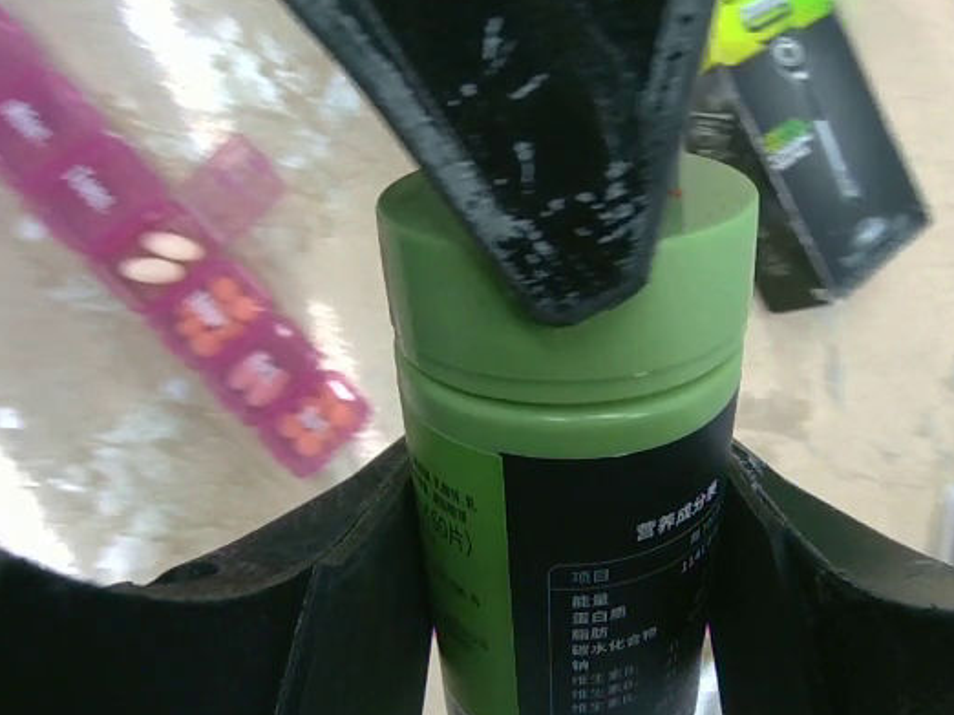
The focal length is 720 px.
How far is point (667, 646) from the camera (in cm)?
11.0
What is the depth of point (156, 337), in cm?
27.9
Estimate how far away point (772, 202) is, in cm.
36.9
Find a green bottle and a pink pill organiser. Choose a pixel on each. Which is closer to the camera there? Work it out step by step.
Green bottle: pixel (571, 448), depth ~ 8.6 cm
Pink pill organiser: pixel (156, 247), depth ~ 27.2 cm
Depths: 8.6 < 27.2
Closer: green bottle
